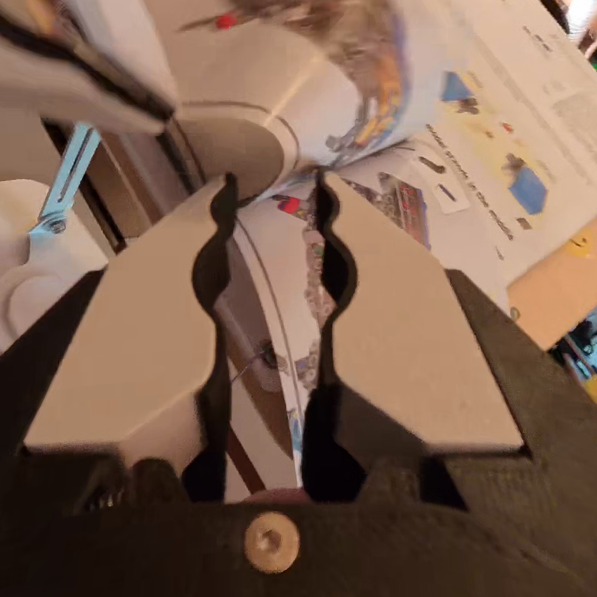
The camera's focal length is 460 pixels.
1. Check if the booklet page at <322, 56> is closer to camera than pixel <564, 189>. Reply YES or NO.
YES
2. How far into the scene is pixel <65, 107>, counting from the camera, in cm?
8.9 centimetres
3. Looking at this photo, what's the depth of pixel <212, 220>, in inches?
4.2 inches
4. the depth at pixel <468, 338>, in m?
0.083 metres
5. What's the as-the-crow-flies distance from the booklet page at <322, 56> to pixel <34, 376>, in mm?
135 millimetres
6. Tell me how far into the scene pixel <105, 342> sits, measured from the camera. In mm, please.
78 millimetres
